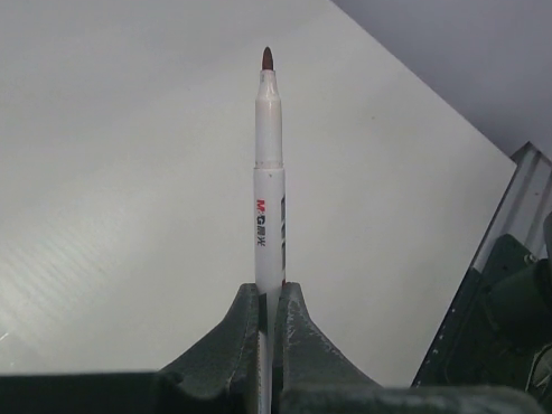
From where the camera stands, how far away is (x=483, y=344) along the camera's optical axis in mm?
352

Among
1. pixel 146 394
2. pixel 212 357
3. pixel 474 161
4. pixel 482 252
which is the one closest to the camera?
pixel 146 394

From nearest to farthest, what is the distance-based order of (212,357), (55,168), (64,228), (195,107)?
(212,357) < (64,228) < (55,168) < (195,107)

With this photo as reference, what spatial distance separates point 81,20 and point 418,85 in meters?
0.388

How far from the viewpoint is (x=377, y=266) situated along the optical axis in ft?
1.193

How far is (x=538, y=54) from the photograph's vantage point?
0.513 metres

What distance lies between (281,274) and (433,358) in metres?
0.247

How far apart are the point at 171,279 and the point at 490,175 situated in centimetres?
40.2

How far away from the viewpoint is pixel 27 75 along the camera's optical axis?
0.334m

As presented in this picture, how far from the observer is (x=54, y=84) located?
0.339 m

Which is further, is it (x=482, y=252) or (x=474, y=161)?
(x=474, y=161)

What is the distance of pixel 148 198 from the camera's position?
1.039 ft

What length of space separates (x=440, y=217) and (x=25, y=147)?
1.188ft

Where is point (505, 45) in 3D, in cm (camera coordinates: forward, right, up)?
(52.8, 28.5, 20.1)

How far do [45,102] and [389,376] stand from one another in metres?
0.322

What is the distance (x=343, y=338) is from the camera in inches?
12.35

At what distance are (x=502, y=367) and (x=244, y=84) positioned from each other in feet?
1.119

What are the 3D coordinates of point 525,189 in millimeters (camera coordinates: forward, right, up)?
(514, 304, 21)

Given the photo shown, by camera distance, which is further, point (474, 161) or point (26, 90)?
point (474, 161)

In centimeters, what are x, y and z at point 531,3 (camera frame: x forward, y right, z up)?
(49.2, 29.5, 23.5)

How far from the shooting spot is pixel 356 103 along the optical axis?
1.567ft

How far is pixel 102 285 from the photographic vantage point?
0.271 m

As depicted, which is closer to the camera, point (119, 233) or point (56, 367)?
point (56, 367)
